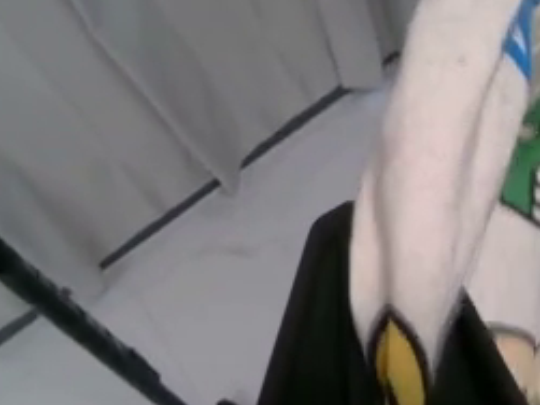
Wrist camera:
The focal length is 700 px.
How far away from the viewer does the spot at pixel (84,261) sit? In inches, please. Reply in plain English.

Looking through the camera, the spot at pixel (84,261) is about 60.0 in away.

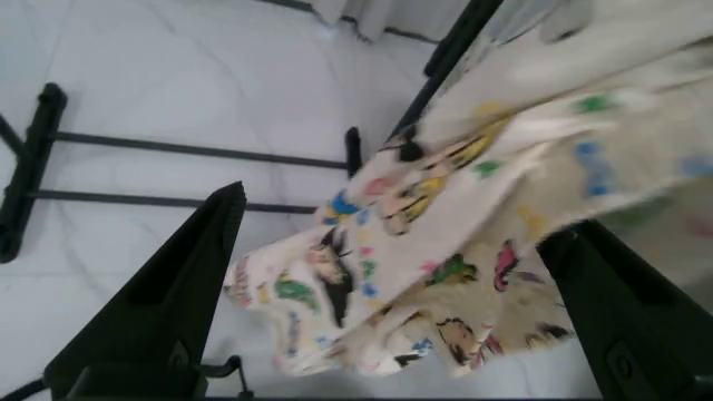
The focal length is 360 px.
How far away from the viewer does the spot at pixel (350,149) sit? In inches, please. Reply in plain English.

Looking through the camera, the spot at pixel (350,149) is about 40.6 in away.

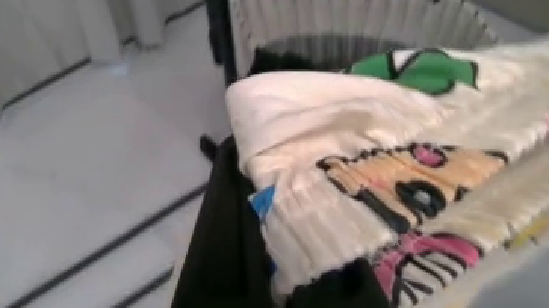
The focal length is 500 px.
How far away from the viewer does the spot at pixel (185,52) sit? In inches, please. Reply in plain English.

Looking through the camera, the spot at pixel (185,52) is about 59.8 in away.

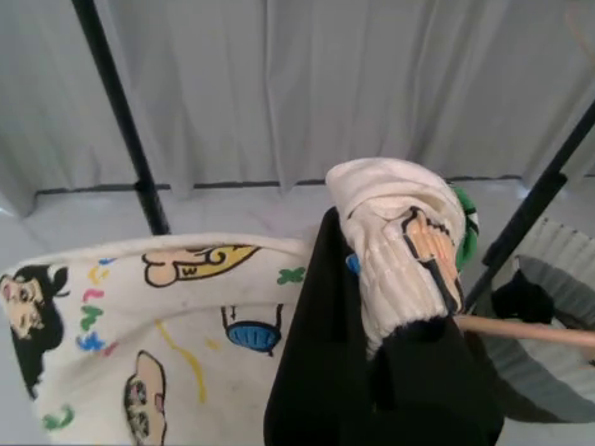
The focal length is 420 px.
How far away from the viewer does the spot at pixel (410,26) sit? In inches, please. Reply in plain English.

Looking through the camera, the spot at pixel (410,26) is about 48.5 in away.

